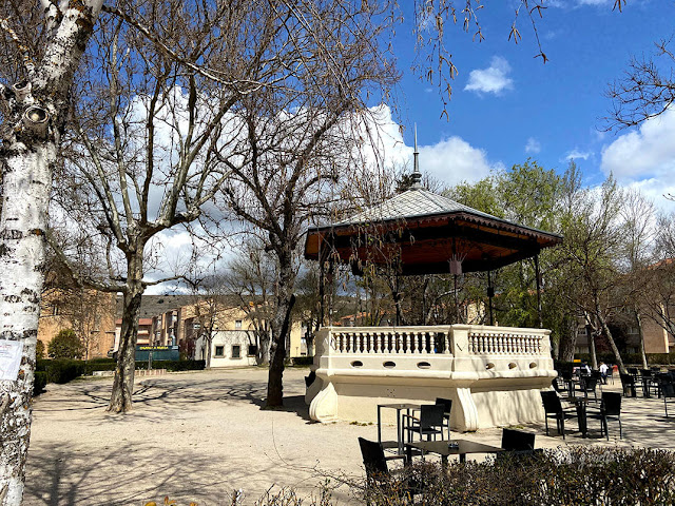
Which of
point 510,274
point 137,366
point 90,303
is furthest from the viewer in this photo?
point 137,366

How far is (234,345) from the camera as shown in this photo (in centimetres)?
6069

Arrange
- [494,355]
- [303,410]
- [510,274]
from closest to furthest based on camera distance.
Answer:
1. [494,355]
2. [303,410]
3. [510,274]

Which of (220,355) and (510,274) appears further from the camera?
(220,355)

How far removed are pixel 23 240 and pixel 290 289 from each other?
44.0ft

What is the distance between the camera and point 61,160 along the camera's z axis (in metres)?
12.6

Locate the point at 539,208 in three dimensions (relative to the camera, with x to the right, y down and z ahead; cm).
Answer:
(1251, -278, 3111)

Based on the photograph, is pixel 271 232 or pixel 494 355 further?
pixel 271 232

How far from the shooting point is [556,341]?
113ft

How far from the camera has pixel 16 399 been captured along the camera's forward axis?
332 cm

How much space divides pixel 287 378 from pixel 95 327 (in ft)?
104

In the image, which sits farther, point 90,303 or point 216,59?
point 90,303

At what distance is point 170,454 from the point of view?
31.1ft

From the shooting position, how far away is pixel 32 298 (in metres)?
3.44

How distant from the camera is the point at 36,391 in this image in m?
21.2

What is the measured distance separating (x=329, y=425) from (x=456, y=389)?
3.51 metres

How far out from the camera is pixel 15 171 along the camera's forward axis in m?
3.56

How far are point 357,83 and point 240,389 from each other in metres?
19.6

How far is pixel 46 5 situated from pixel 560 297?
30.3m

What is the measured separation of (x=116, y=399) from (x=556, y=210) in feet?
90.1

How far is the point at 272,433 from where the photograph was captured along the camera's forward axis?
1200 centimetres

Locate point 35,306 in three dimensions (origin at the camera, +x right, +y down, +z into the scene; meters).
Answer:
(-2.08, 0.37, 3.45)

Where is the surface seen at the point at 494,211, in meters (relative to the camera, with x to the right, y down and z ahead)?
(9.35, -2.49, 30.00)
